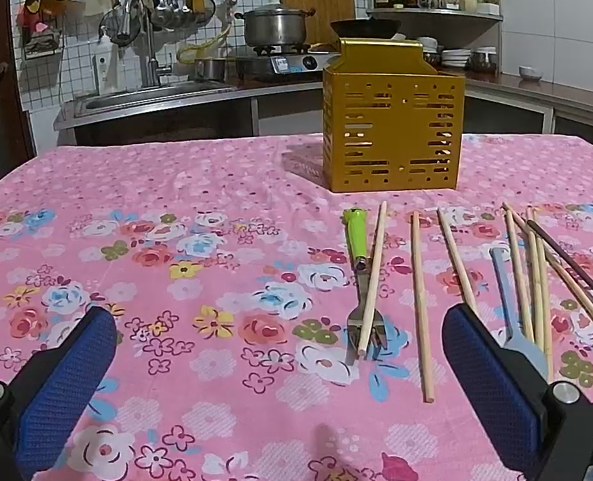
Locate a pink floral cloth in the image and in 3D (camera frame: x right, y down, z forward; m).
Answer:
[161, 277], at (-0.103, 0.030, 0.292)

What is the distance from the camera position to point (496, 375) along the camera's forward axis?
3.05 inches

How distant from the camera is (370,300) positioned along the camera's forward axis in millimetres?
248

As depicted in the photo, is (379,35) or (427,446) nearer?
(427,446)

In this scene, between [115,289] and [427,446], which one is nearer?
[427,446]

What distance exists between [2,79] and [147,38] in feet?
2.131

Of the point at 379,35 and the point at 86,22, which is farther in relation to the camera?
the point at 379,35

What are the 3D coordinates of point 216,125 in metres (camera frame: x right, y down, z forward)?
(-0.263, -0.375, 1.244)

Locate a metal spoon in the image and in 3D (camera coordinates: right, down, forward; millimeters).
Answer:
(592,287), at (237, 44, 252)

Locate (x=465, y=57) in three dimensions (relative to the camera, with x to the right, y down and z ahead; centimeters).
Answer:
(94.3, -97.4, 185.7)

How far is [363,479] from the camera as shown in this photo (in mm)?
153

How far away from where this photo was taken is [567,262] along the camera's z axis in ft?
0.940

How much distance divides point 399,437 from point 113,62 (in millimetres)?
1616

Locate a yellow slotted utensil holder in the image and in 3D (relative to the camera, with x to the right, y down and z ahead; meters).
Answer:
(392,120), at (0.103, -0.124, 0.396)

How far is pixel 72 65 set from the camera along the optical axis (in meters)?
1.311

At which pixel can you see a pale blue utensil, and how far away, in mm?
[509, 296], 262 mm

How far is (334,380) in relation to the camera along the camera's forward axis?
0.683ft

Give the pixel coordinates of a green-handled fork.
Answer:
(363,277)

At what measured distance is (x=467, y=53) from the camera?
6.046 feet

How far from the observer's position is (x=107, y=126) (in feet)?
3.450

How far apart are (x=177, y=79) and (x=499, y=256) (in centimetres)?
150.8

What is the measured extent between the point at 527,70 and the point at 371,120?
174.4 centimetres
